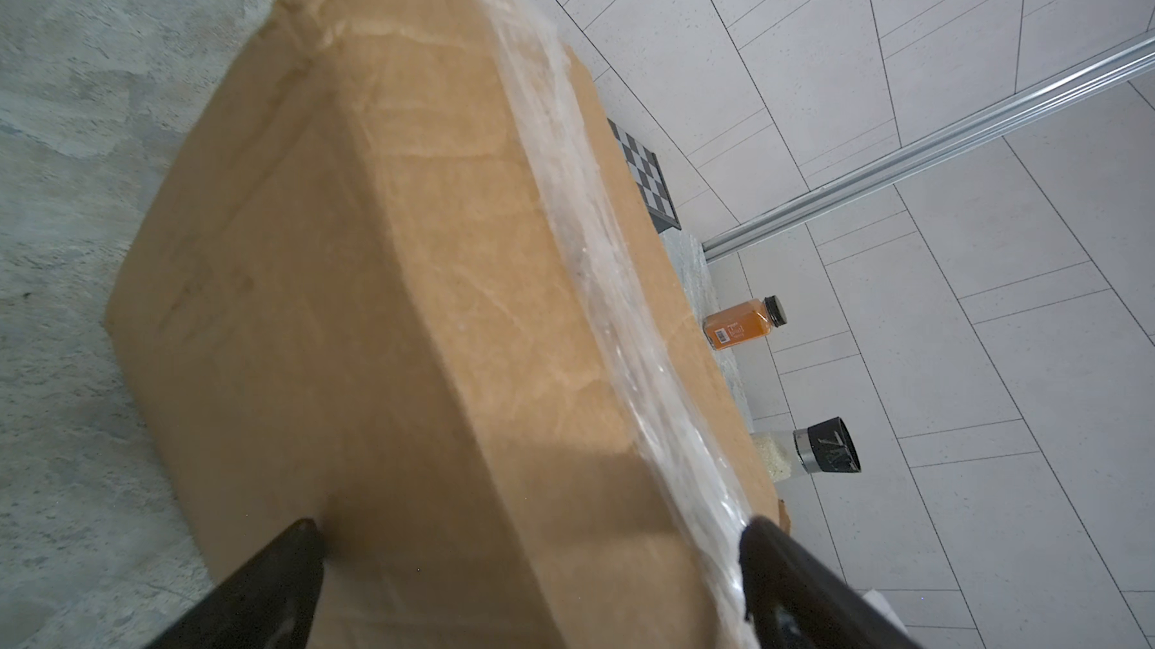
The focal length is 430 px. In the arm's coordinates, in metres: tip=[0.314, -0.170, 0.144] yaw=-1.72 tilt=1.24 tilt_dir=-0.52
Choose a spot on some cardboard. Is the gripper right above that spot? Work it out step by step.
Cardboard: pixel (380, 255)
Spot straight below the gripper: (526, 543)
Error right in the image ≈ -0.054 m
Error up in the image ≈ 0.033 m
Image right, in the arm's axes = (cos(yaw), sin(yaw)) = (cos(-1.72), sin(-1.72)) = (-0.149, -0.989)
Image up, in the arm's axes = (-sin(yaw), cos(yaw)) = (0.989, -0.149)
Move = error right × image right + error up × image up = -0.054 × (-0.149, -0.989) + 0.033 × (0.989, -0.149) = (0.041, 0.048) m
New position = tip + move = (0.314, -0.170) + (0.041, 0.048) = (0.355, -0.122) m
Length of the move = √(0.041² + 0.048²) = 0.063 m
Lined up (within 0.02 m)? 0.063 ≥ 0.02, so no
